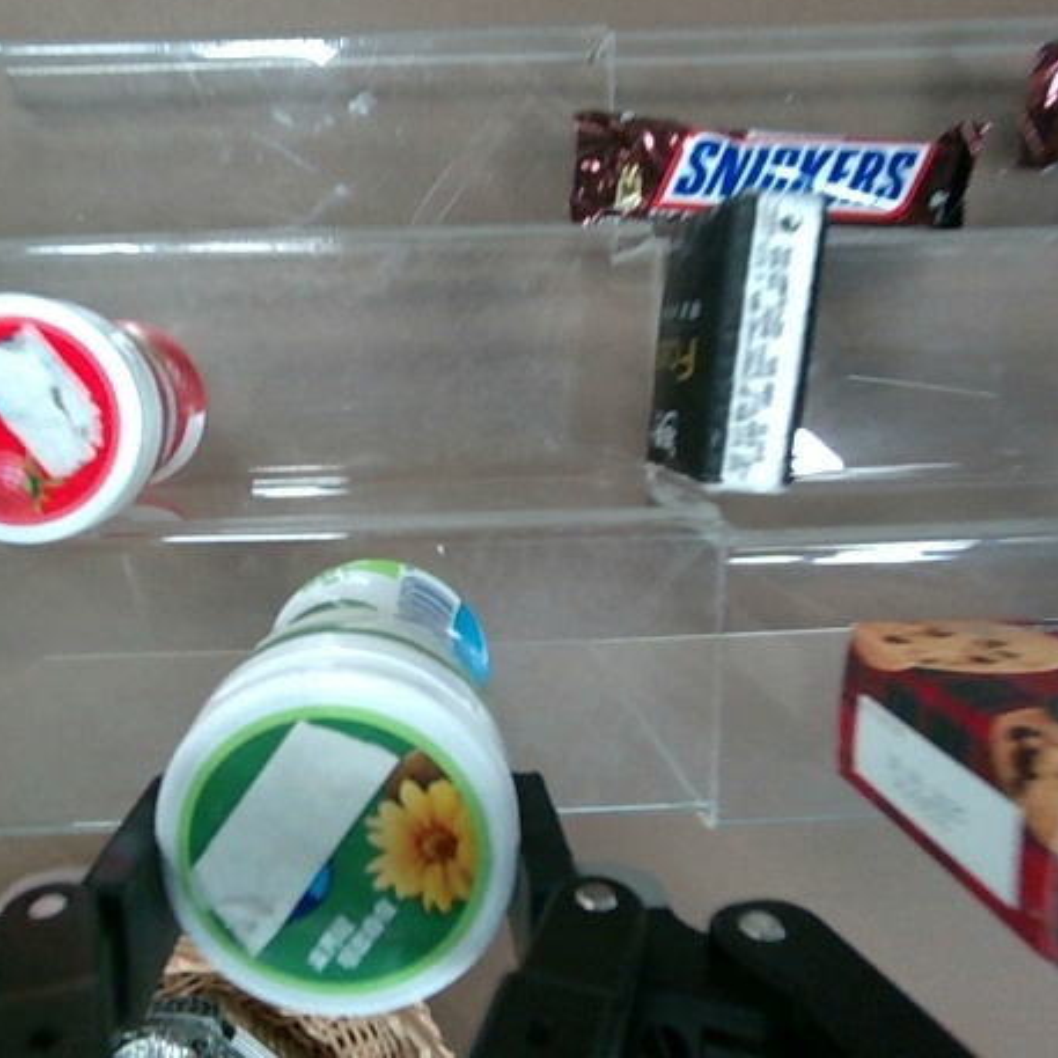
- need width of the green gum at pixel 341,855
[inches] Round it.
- 2 inches
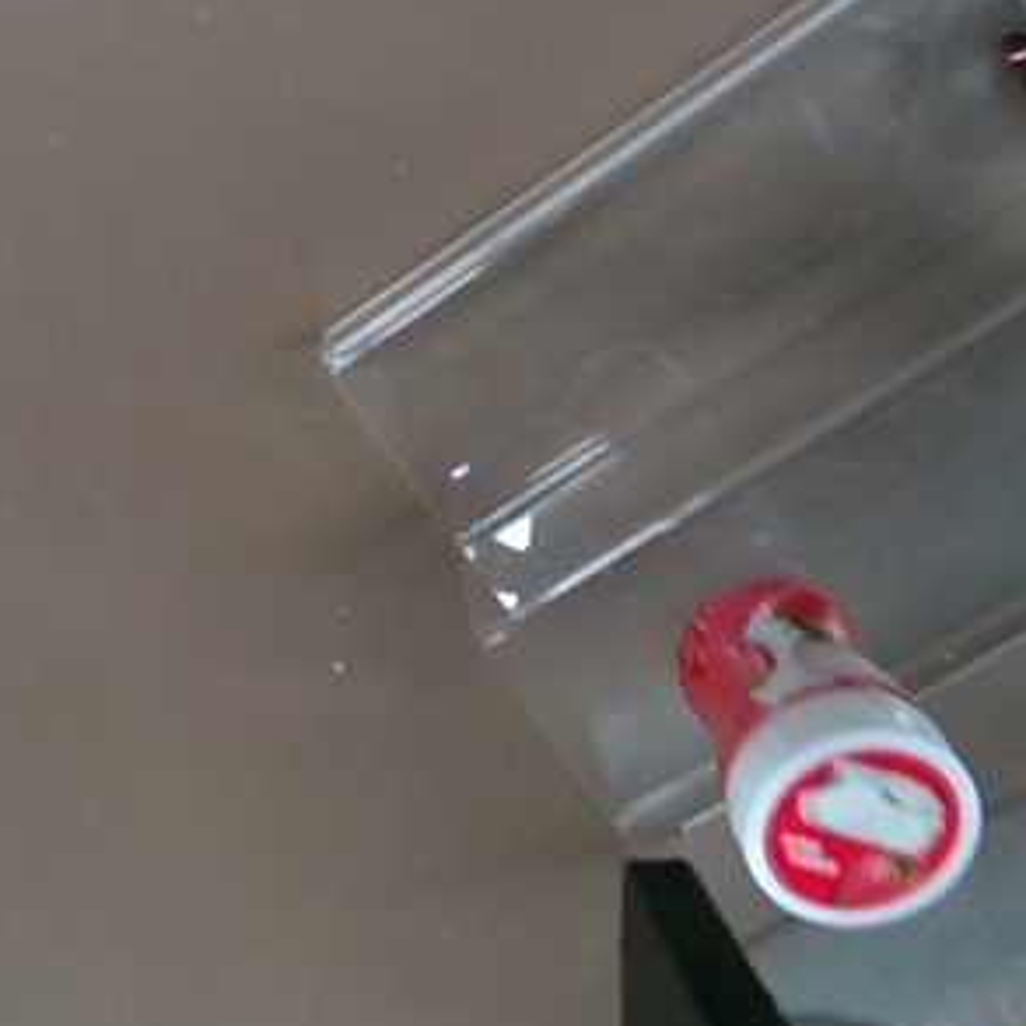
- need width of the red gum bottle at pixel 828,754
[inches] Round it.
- 2 inches
